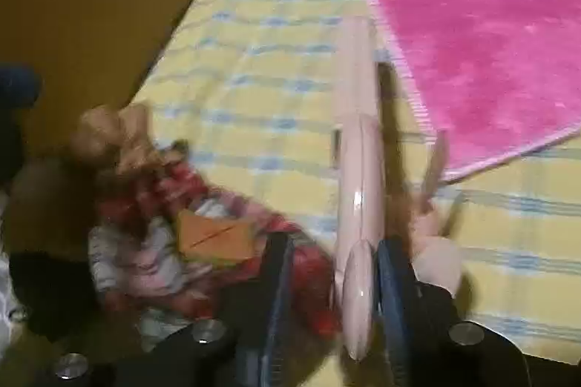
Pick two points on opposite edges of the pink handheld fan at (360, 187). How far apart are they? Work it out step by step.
Actual span ≈ 1.8 cm
Opposite edges: (339, 187), (385, 188)
Span in the image = √((385 − 339)² + (188 − 187)²) = 46 px
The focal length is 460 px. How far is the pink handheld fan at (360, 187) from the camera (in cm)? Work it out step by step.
Distance = focal length × actual span ÷ span in the image = 460 × 1.8 ÷ 46 = 18.0 cm
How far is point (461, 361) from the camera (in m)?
0.073
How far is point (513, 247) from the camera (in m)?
0.186
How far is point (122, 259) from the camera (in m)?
0.175
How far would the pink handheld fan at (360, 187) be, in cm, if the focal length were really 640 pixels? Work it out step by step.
Distance = focal length × actual span ÷ span in the image = 640 × 1.8 ÷ 46 = 25.0 cm
